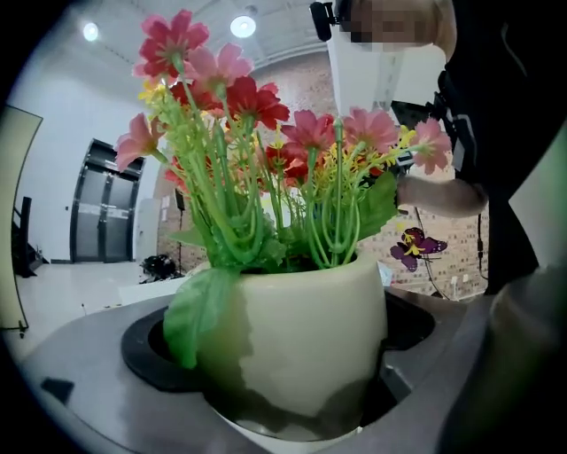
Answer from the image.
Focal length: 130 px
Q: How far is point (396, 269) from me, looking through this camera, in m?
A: 1.14 m
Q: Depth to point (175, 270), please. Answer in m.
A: 2.36 m
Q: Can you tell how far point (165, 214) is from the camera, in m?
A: 2.77 m
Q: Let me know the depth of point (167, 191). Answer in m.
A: 2.84 m
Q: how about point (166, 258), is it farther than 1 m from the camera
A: Yes
